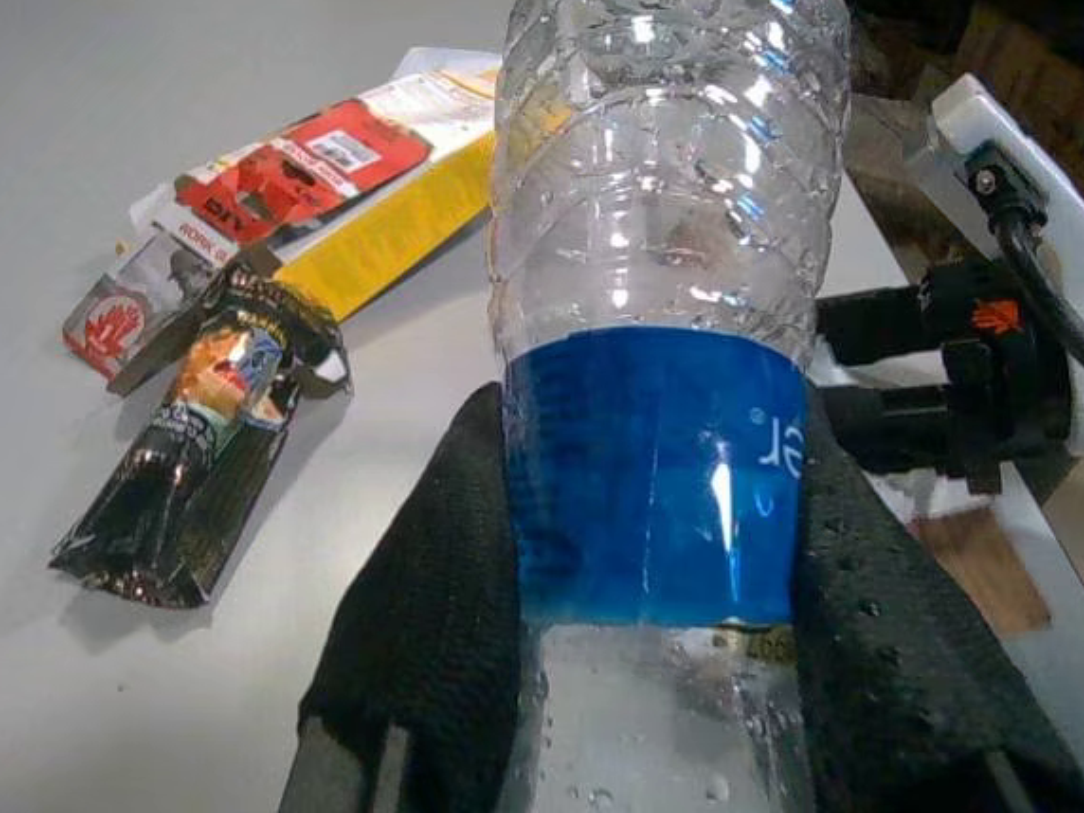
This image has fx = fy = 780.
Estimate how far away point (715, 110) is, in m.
0.090
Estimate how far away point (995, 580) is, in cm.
23.0
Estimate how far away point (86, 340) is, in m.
0.287
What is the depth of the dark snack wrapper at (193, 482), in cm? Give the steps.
True size ≈ 10.5 cm
Endpoints: (126, 600), (300, 296)
Size in pixels = √((300 - 126)² + (600 - 296)²) = 350 px
Depth = focal length × true size / size in pixels = 780 × 10.5 / 350 = 23.4 cm
